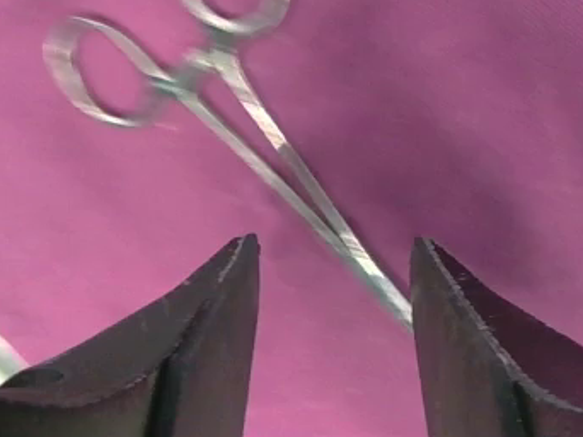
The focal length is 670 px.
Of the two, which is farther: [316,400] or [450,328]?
[316,400]

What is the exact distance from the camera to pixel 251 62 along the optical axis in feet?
0.47

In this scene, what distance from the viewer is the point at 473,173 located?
0.455 feet

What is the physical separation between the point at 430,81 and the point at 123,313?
0.402 feet

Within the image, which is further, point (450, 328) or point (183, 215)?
point (183, 215)

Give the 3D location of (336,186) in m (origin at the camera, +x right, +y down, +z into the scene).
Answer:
(0.011, -0.007, 0.154)

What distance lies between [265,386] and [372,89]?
103 millimetres

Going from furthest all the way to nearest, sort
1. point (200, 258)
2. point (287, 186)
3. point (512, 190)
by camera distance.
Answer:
point (200, 258) > point (287, 186) > point (512, 190)

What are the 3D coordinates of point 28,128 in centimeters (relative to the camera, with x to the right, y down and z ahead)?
(-6.9, -2.4, 17.9)

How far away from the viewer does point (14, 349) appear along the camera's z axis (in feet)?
0.78

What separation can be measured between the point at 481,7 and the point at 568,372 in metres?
0.07

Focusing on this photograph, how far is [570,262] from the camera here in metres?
0.14

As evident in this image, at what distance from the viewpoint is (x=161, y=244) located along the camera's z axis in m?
0.19

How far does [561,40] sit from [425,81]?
27mm

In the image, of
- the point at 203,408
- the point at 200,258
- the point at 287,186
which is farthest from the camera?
the point at 200,258

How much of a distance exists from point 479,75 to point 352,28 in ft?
0.09

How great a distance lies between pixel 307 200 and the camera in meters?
0.16

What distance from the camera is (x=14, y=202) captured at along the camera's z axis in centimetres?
19.7

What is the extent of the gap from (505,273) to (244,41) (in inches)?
3.04

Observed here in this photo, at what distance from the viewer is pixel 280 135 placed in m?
0.15

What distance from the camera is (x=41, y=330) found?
0.746 ft

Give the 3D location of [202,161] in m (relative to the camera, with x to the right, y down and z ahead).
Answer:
(-0.021, -0.014, 0.164)

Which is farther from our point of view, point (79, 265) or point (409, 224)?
point (79, 265)
